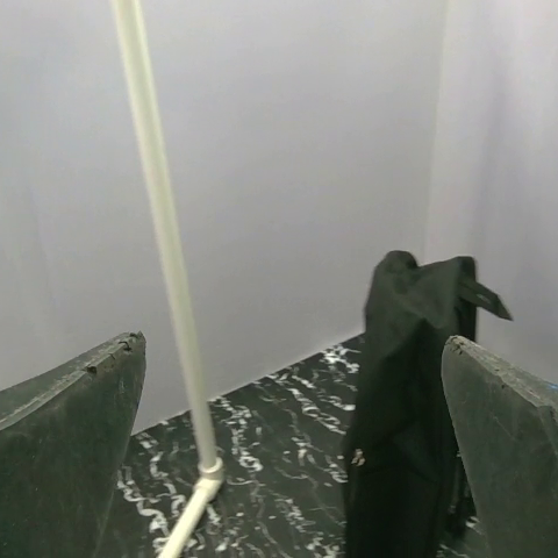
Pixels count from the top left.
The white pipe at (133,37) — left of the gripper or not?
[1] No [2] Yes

2

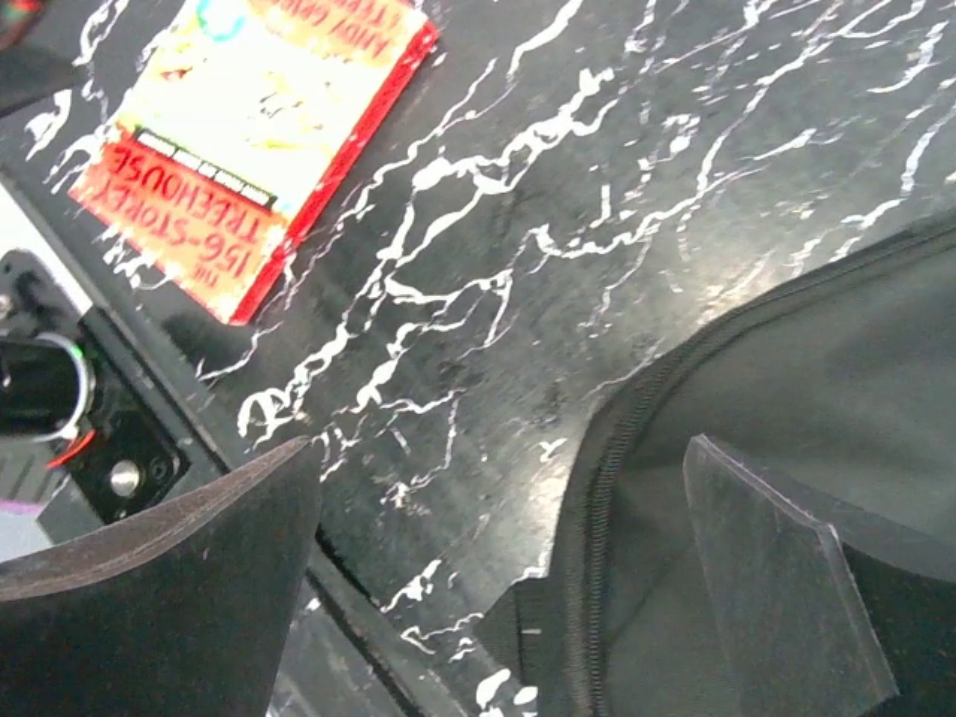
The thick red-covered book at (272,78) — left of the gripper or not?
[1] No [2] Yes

2

